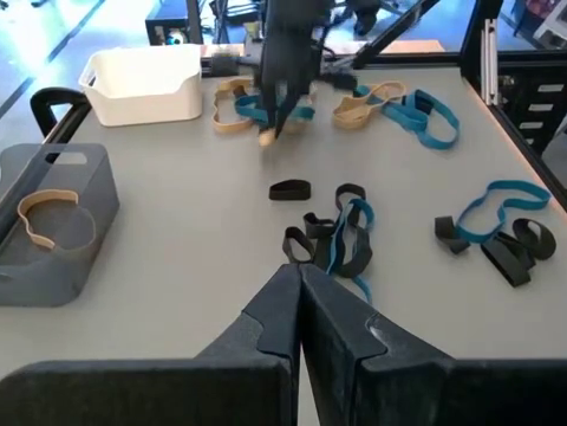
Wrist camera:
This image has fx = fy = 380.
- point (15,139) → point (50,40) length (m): 1.528
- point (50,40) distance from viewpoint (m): 3.139
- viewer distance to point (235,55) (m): 0.792
